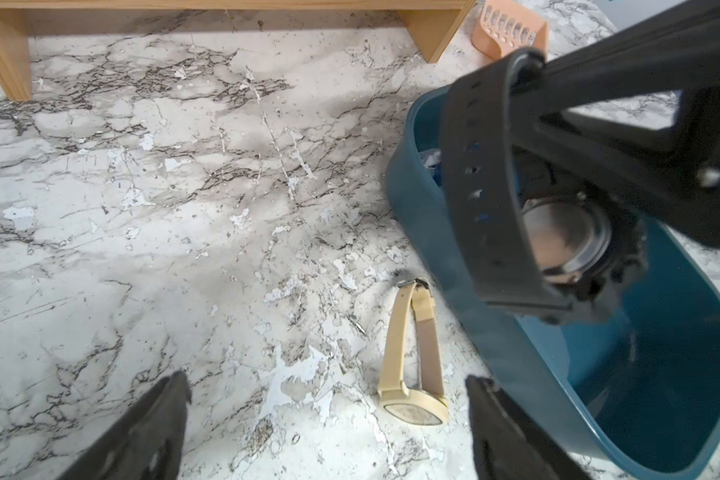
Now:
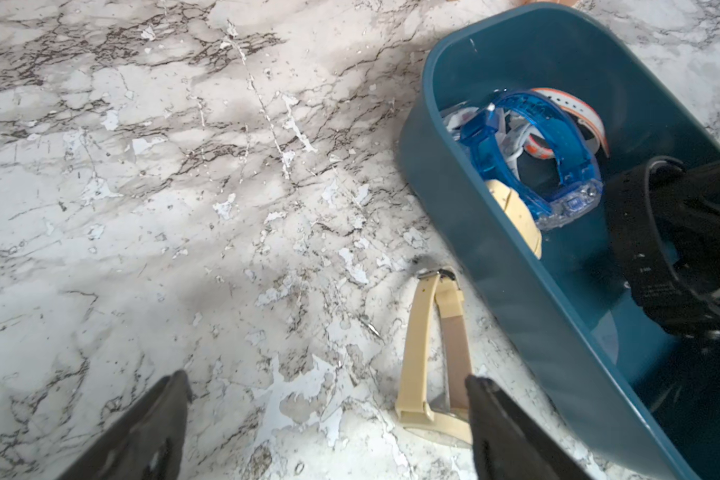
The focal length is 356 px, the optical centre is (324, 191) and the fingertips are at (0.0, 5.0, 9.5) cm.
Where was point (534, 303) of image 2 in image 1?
[491, 309]
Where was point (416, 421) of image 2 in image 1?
[395, 398]
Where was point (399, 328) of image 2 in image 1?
[382, 328]
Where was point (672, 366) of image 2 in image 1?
[607, 369]
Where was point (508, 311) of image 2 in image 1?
[469, 315]
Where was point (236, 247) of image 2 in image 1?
[248, 253]
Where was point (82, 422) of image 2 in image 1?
[116, 389]
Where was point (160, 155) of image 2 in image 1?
[187, 173]
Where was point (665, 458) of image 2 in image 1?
[593, 435]
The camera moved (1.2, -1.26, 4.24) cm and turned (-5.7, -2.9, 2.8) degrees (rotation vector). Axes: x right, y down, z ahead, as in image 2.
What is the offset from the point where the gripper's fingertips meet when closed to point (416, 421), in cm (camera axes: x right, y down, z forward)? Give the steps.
In image 1: (395, 398)
Lens distortion: small
Corrected for the turn = (395, 398) rotated by (5.7, 2.9, -2.8) degrees = (419, 351)
Shift in y = 351 - 421 = -70 px
Pixels from centre = 351 - 191 = 160 px
Depth = (focal length · move down - pixels from centre · move ahead) / shift = (356 · (-1.26) - 160 · 4.24) / (-70) = (-448.56 - 678.4) / (-70) = -1126.96 / (-70) = 16.1 cm
Right of the camera ≈ 4.2 cm
Down from the camera ≈ 9.7 cm
Offset = (right, down, depth) - fingertips = (4.2, 9.7, 16.1) - (0.0, 5.0, 9.5) = (4.2, 4.7, 6.6) cm
Is that point where the fingertips would close? no
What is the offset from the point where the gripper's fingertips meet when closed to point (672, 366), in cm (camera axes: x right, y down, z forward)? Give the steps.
In image 1: (607, 369)
Lens distortion: small, but non-square pixels can throw off triangulation
Estimated depth ≈ 21.7 cm
Right of the camera ≈ 21.3 cm
Down from the camera ≈ 10.0 cm
Offset = (right, down, depth) - fingertips = (21.3, 10.0, 21.7) - (0.0, 5.0, 9.5) = (21.3, 5.0, 12.2) cm
Is that point where the fingertips would close? no
